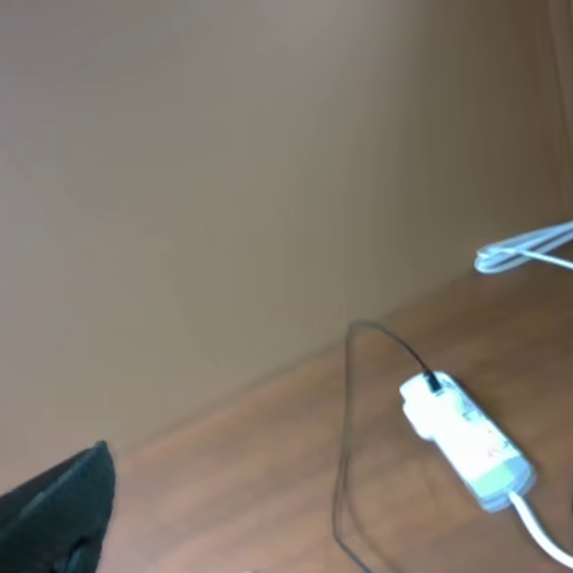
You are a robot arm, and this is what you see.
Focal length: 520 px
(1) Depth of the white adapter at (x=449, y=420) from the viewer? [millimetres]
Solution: 605 millimetres
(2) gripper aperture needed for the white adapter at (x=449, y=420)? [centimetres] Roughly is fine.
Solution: 7 centimetres
